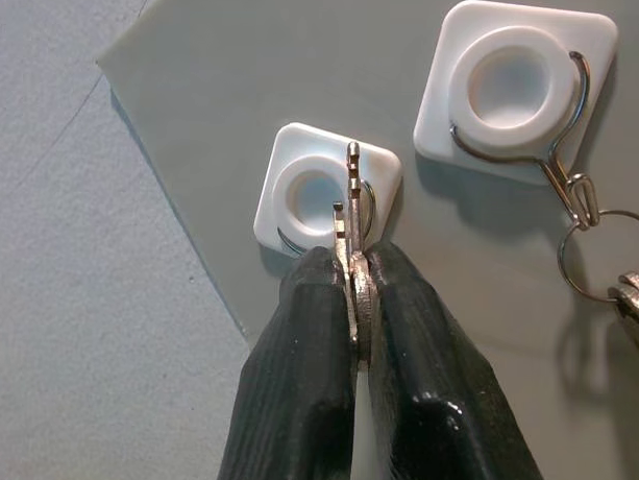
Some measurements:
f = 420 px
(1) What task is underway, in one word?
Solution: Hanging
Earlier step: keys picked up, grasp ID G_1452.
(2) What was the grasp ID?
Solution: The grasp ID was G_1452.
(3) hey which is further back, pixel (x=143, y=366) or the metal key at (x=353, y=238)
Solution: pixel (x=143, y=366)
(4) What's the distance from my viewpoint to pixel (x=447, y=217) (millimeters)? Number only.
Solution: 112
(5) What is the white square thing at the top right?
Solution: A white plastic wall hook
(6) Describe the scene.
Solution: A dark two-fingered gripper holds metal keys in front of a gray panel. Two white square hooks with wire loops are mounted on the panel, and a key ring hangs from the one on the right. A pale, speckled surface is visible on the left.
